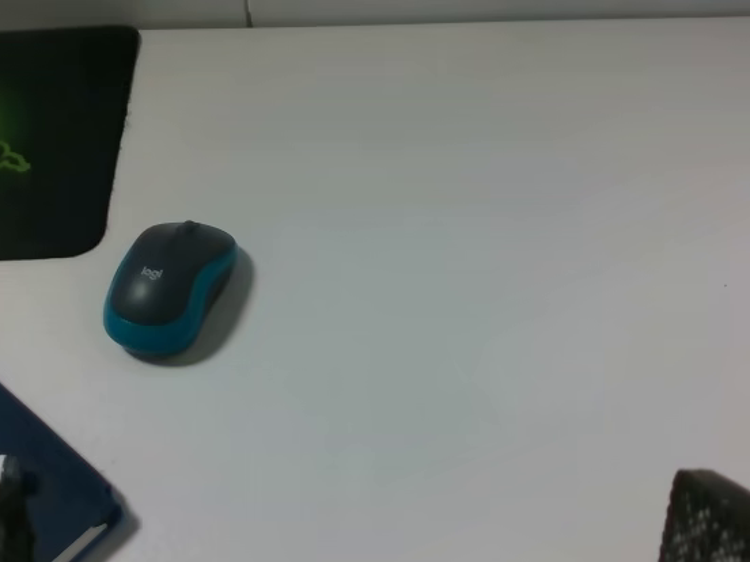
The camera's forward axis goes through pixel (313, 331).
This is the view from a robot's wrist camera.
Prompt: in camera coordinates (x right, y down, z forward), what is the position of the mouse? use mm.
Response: (-75, -24, 431)

